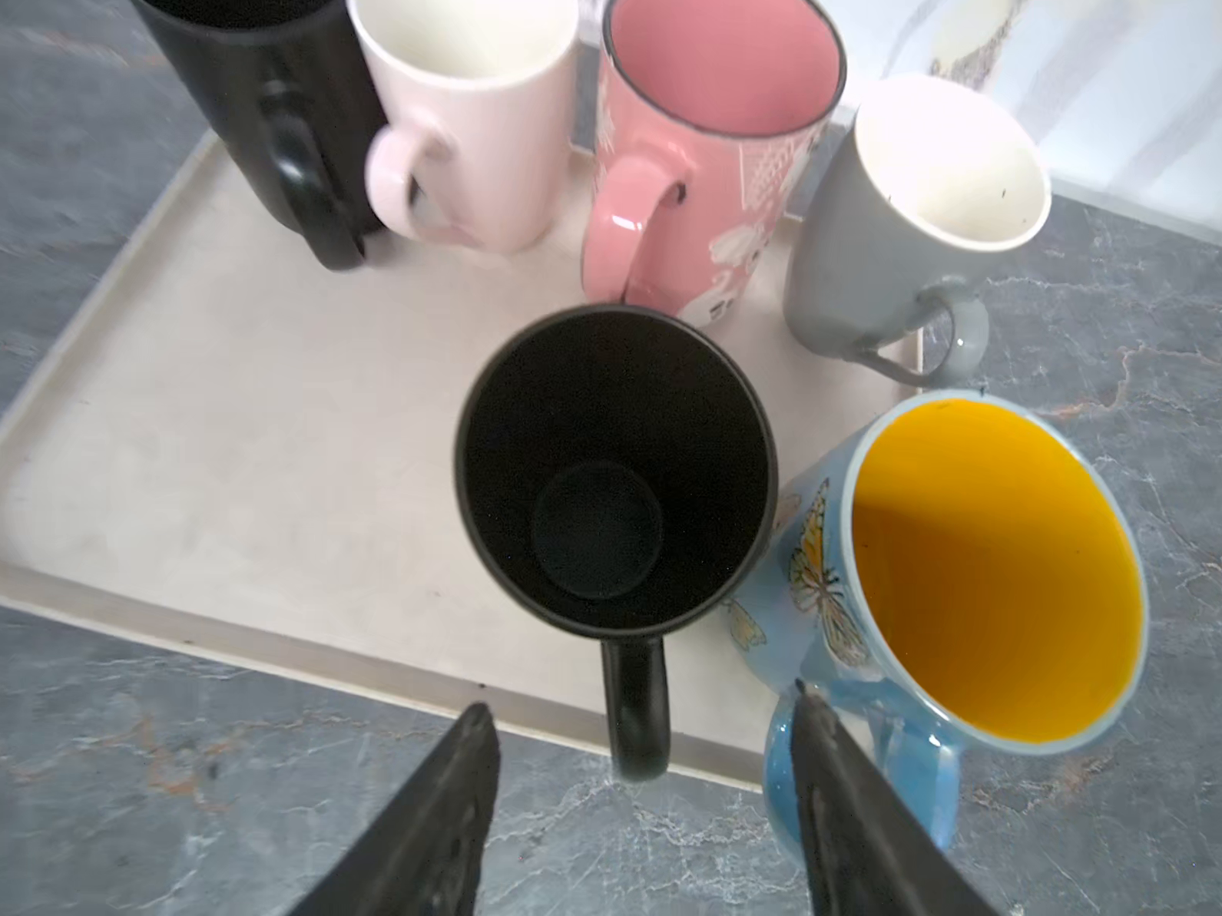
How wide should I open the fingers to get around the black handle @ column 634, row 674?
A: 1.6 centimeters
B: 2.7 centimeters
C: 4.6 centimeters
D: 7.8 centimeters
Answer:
A
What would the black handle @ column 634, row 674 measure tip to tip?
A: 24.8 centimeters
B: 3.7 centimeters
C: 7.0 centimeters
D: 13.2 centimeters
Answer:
B
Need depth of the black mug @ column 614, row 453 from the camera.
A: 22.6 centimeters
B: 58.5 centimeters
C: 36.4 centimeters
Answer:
A
